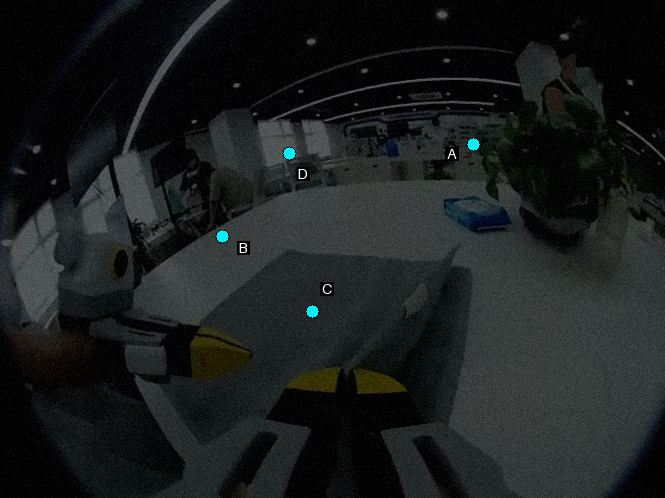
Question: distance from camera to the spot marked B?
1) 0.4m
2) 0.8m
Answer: 2

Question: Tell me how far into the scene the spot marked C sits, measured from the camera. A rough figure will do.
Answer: 0.3m

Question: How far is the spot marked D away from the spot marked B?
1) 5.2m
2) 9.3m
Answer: 1

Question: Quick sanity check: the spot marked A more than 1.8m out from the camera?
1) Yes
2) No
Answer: 1

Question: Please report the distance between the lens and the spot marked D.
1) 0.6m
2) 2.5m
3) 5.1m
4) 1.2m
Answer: 3

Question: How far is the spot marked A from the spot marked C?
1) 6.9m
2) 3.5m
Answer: 2

